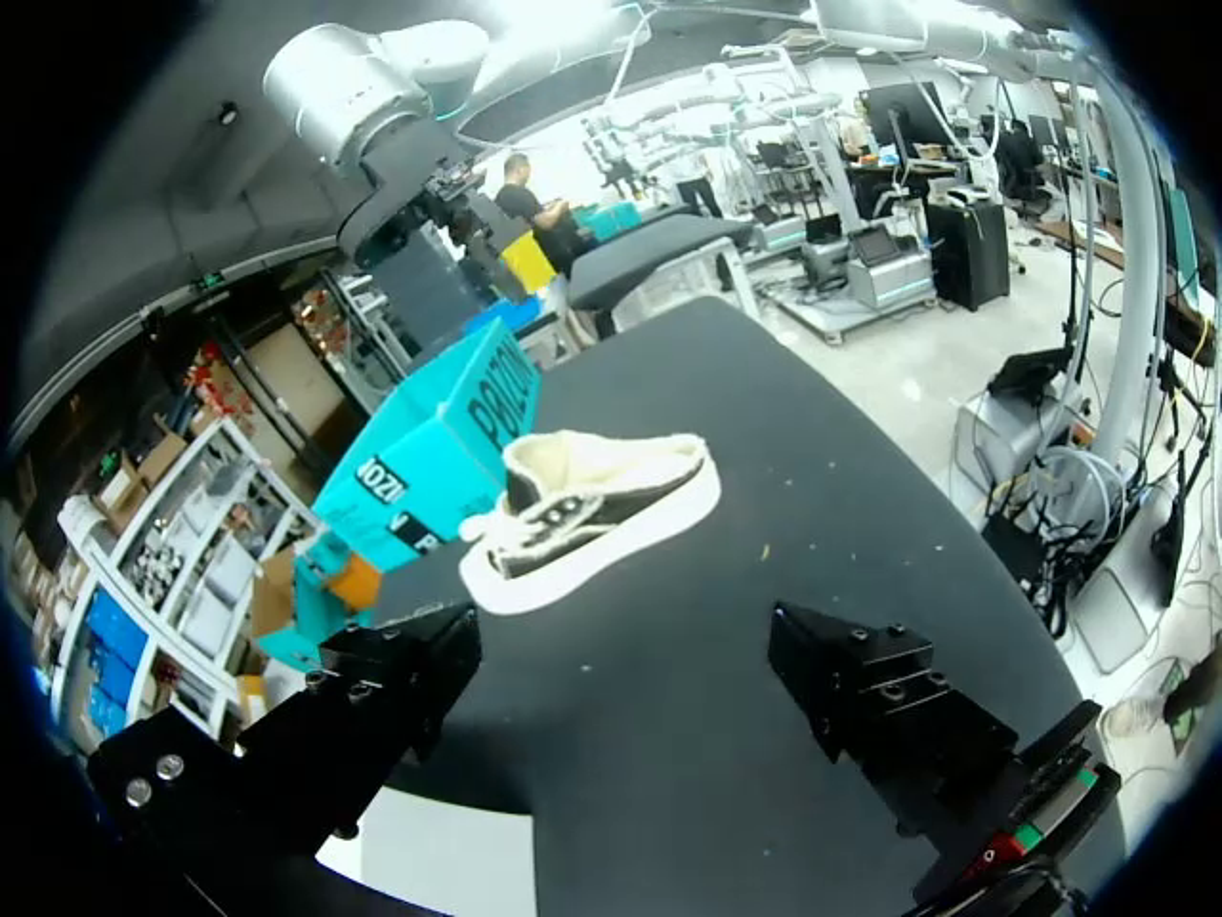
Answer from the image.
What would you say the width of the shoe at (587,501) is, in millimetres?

127 millimetres.

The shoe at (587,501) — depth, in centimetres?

30.7 centimetres.

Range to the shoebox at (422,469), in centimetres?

44.0 centimetres.

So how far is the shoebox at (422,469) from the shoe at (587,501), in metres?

0.251 metres.

